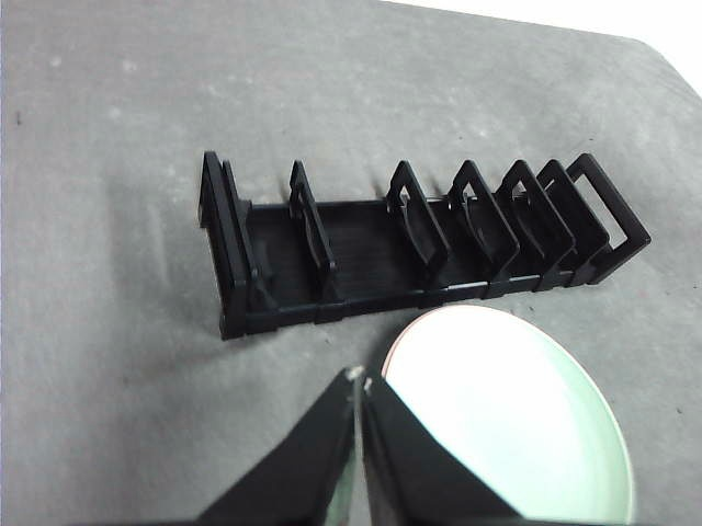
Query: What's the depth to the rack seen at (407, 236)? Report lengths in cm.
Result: 46.5 cm
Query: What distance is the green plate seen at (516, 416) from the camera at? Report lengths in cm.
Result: 41.5 cm
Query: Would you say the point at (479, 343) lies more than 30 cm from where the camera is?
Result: yep
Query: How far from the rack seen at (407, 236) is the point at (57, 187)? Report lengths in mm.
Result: 298 mm
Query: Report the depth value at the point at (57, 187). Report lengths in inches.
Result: 16.0 in
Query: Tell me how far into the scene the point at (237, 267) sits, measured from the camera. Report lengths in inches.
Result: 12.7 in
